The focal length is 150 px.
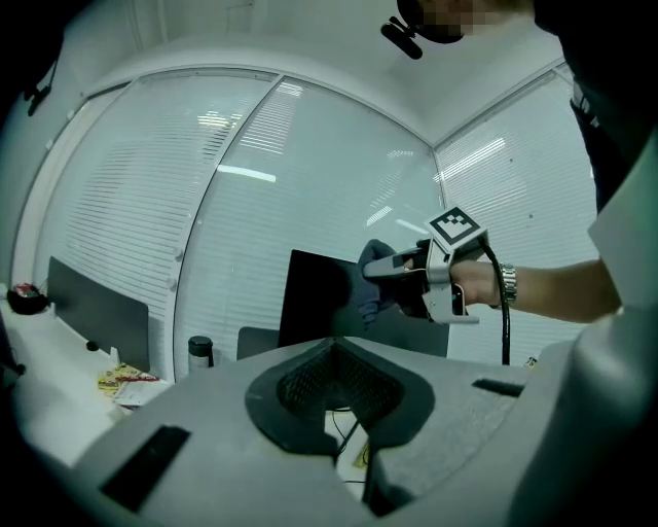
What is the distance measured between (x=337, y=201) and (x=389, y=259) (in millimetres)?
449

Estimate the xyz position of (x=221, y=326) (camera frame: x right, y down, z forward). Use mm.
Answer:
(-342, 201, 403)

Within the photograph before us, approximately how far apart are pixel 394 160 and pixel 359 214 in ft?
1.642

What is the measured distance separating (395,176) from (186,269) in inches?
40.19

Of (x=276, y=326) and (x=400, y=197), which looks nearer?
(x=276, y=326)

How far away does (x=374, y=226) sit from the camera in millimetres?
657

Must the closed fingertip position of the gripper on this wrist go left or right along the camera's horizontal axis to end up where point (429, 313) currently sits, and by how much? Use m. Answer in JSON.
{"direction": "right", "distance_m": 0.126}

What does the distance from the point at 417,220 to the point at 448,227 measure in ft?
2.298

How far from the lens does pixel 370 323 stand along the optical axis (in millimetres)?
248

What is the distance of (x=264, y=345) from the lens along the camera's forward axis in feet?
1.293

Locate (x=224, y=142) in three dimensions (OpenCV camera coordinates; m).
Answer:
(-0.418, -0.469, 0.444)

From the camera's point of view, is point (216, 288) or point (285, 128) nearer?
point (216, 288)

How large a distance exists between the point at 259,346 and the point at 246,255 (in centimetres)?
28.0

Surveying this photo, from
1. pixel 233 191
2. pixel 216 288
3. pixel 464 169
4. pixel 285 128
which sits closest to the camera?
pixel 216 288

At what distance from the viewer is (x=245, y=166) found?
48.4 centimetres

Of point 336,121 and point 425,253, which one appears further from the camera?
point 336,121

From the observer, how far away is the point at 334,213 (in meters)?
0.593

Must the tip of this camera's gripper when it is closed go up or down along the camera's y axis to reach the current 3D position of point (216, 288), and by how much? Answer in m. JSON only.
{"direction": "down", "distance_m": 0.029}

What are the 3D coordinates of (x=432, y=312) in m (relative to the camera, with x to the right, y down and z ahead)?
(0.134, 0.067, 0.180)

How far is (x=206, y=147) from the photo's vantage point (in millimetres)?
420

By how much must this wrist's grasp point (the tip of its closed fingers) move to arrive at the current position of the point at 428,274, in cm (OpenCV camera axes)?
(11.8, -3.8, 7.2)

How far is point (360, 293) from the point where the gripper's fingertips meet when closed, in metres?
0.161

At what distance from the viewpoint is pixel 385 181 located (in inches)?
28.46

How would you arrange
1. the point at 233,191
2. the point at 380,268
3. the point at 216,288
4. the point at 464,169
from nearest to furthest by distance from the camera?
the point at 380,268
the point at 216,288
the point at 233,191
the point at 464,169

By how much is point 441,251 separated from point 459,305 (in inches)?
2.98

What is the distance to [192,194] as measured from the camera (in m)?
0.394

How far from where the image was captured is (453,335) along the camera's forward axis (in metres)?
0.727
